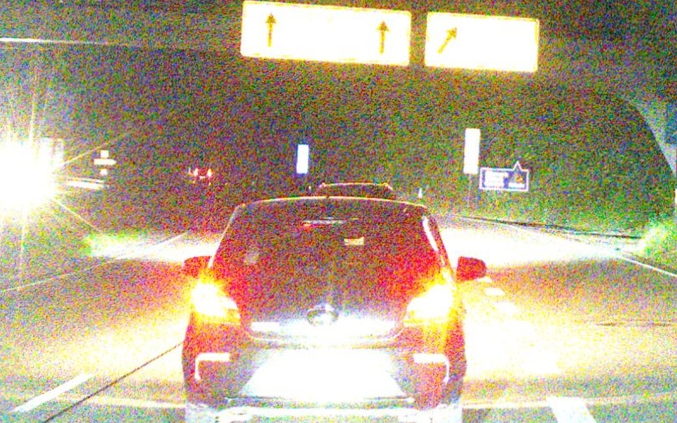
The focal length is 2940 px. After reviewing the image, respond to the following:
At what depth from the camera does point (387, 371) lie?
51.1 feet

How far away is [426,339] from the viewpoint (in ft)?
51.2

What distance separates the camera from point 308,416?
15.5m

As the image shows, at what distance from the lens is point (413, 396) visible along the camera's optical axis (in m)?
15.5

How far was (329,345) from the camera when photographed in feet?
51.0

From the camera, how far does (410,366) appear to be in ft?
51.0

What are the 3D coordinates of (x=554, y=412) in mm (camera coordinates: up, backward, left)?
(-1407, -20651, -1523)

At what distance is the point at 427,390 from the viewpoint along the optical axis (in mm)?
15521

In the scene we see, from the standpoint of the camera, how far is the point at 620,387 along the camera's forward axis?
76.3 ft

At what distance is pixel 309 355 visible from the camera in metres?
15.5
